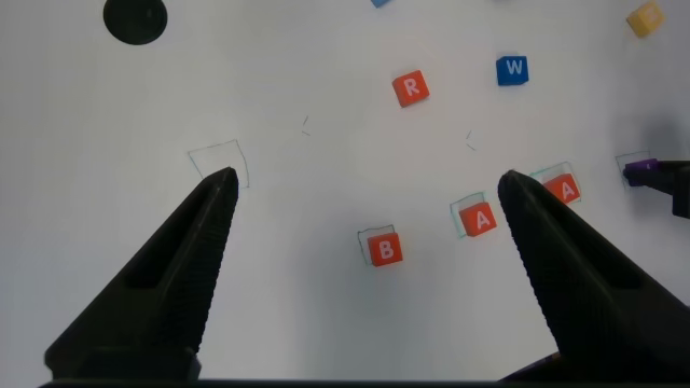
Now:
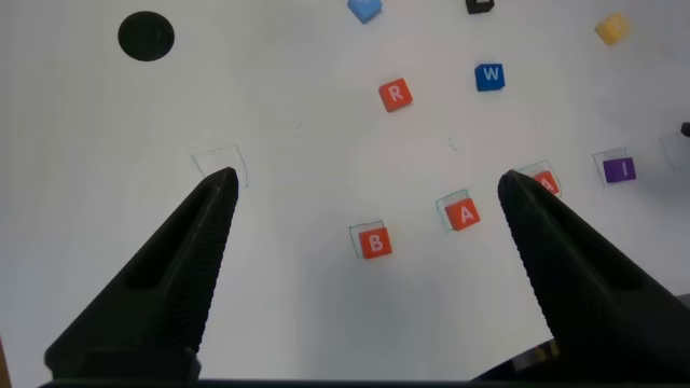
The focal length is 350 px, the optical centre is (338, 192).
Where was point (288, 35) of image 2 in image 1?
[294, 19]
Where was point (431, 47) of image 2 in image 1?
[450, 37]
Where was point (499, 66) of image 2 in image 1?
[523, 59]
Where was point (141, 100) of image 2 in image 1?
[131, 90]
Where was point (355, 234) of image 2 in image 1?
[363, 239]
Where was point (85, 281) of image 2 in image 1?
[72, 288]
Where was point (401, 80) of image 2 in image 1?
[418, 72]
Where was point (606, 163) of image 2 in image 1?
[628, 165]
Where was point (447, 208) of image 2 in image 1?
[462, 212]
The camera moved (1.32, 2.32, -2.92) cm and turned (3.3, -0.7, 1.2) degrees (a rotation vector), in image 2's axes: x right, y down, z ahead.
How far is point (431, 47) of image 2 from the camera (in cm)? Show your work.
Same point in image 1: (450, 37)
Lens distortion: small
Without the rotation = (450, 37) rotated by (-3.3, 0.7, -1.2) degrees = (449, 58)
Shift in x = 449 - 431 = 18 px
Pixels from centre = 449 - 338 = 111 px
Depth = (focal length * move right - pixels from centre * move ahead) / shift = (350 * 1.32 - 111 * (-2.92)) / 18 = (462 - (-324.12)) / 18 = 786.12 / 18 = 43.7 cm
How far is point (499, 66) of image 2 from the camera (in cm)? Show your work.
Same point in image 1: (523, 59)
Lens distortion: small
Without the rotation = (523, 59) rotated by (-3.3, 0.7, -1.2) degrees = (522, 77)
Shift in x = 522 - 499 = 23 px
Pixels from centre = 522 - 338 = 184 px
Depth = (focal length * move right - pixels from centre * move ahead) / shift = (350 * 1.32 - 184 * (-2.92)) / 23 = (462 - (-537.28)) / 23 = 999.28 / 23 = 43.4 cm
